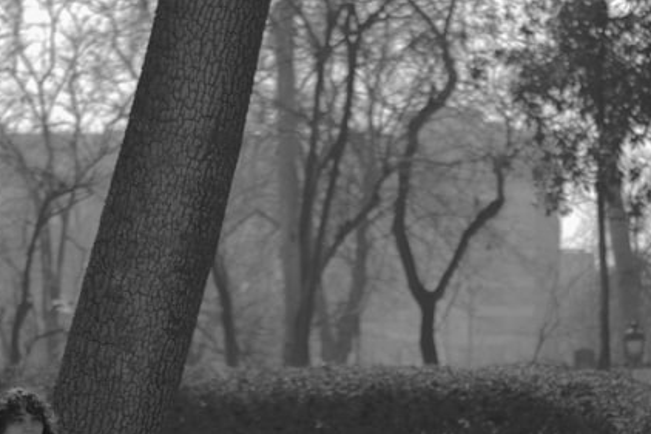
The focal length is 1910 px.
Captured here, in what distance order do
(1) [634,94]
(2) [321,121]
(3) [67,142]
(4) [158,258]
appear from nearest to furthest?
(4) [158,258] → (1) [634,94] → (2) [321,121] → (3) [67,142]

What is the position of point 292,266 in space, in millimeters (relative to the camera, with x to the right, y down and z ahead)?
(-612, 910, 35213)

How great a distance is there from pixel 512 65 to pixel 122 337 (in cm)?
1766

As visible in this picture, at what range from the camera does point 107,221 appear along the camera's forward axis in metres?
9.85

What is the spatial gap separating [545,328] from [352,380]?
153ft

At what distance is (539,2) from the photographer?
26.5 meters

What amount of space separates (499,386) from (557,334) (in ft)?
194

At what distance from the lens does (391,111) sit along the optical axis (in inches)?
1292

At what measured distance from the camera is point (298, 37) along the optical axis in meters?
31.4

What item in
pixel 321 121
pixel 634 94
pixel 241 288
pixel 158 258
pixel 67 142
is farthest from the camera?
pixel 241 288

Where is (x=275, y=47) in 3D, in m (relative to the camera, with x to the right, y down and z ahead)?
(-0.84, -2.83, 32.06)

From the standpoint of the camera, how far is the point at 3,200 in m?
56.3

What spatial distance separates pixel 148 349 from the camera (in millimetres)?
9818

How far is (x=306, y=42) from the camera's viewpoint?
3126cm

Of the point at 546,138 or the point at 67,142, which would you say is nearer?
the point at 546,138

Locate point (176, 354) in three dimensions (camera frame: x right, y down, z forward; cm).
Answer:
(-78, 72, 993)

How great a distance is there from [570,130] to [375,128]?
763 cm

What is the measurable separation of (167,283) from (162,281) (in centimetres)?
3

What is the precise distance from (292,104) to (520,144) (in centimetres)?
476

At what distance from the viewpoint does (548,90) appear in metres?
26.4

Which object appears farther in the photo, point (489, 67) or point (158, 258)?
point (489, 67)

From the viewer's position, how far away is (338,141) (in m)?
27.9

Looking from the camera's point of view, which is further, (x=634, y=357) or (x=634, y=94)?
(x=634, y=357)
